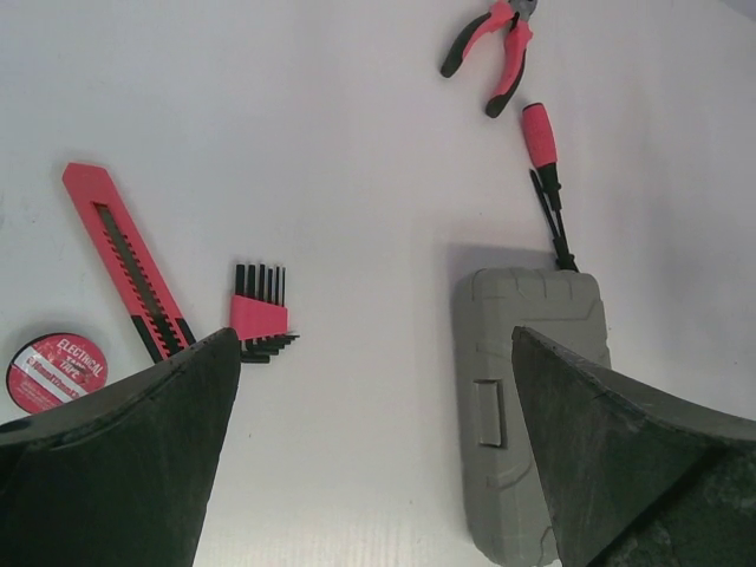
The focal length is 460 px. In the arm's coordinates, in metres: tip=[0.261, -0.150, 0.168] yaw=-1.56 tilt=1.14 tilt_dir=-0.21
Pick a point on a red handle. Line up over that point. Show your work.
Red handle: at (536, 126)
Where the gripper would land: (269, 363)
Offset right in the picture ≈ 0.221 m
Offset up in the picture ≈ 0.208 m
Picture right, in the arm's axes = (cos(yaw), sin(yaw)) = (cos(-1.56), sin(-1.56)) = (0.011, -1.000)
Picture up, in the arm's axes = (-sin(yaw), cos(yaw)) = (1.000, 0.011)
Move = offset right · picture right + offset up · picture up = 0.221 · (0.011, -1.000) + 0.208 · (1.000, 0.011) = (0.210, -0.219) m
Goal = tip + move = (0.261, -0.150) + (0.210, -0.219) = (0.471, -0.369) m
Distance to move = √(0.210² + (-0.219)²) = 0.303 m
Already lined up (within 0.02 m)? 0.303 ≥ 0.02, so no
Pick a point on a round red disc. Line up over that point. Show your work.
Round red disc: at (62, 366)
Where the gripper would land: (269, 363)
Offset right in the picture ≈ -0.108 m
Offset up in the picture ≈ -0.004 m
Picture right, in the arm's axes = (cos(yaw), sin(yaw)) = (cos(-1.56), sin(-1.56)) = (0.011, -1.000)
Picture up, in the arm's axes = (-sin(yaw), cos(yaw)) = (1.000, 0.011)
Move = offset right · picture right + offset up · picture up = -0.108 · (0.011, -1.000) + (-0.004) · (1.000, 0.011) = (-0.005, 0.108) m
Goal = tip + move = (0.261, -0.150) + (-0.005, 0.108) = (0.256, -0.042) m
Distance to move = √((-0.005)² + 0.108²) = 0.108 m
Already lined up (within 0.02 m)? 0.108 ≥ 0.02, so no
